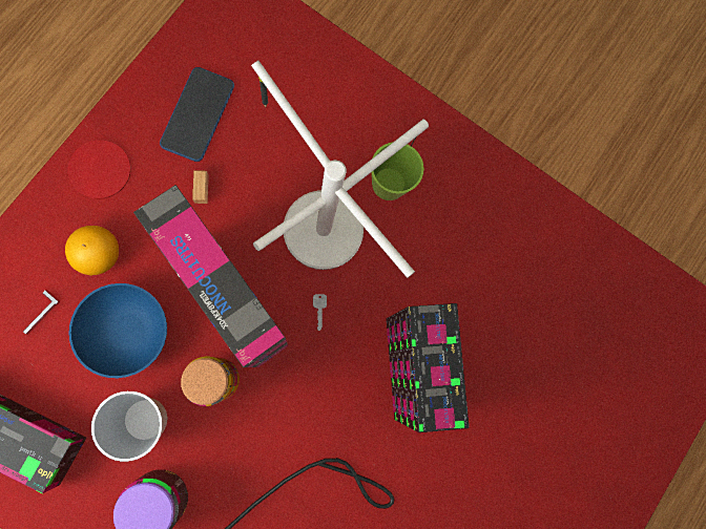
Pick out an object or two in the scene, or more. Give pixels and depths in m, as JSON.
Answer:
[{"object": "jar", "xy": [209, 380], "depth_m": 0.825}, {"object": "block", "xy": [200, 187], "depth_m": 0.989}, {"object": "box", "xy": [428, 368], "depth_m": 0.798}]

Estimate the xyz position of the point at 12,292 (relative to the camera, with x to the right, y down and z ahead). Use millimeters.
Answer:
(-497, 40, 966)

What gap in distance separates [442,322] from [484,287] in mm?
242

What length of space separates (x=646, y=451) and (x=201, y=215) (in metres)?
0.776

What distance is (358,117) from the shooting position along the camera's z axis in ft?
3.458

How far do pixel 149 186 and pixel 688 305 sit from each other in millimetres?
872

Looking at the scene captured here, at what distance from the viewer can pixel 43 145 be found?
1621mm

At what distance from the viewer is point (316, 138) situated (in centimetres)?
104.2

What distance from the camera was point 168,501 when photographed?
2.764ft

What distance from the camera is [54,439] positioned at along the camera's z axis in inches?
34.57

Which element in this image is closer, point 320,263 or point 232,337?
point 232,337

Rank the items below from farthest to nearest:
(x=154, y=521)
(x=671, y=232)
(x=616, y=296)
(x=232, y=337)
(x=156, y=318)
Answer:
(x=671, y=232) → (x=616, y=296) → (x=156, y=318) → (x=154, y=521) → (x=232, y=337)

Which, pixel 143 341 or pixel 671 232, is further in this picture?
pixel 671 232

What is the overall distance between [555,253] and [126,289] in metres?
0.657

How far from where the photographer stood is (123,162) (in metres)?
1.006

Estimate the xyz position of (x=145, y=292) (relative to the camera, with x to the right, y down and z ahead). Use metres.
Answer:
(-0.293, 0.039, 0.934)

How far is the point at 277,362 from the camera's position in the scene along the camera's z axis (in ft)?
3.226

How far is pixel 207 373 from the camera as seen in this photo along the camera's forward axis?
82.6cm
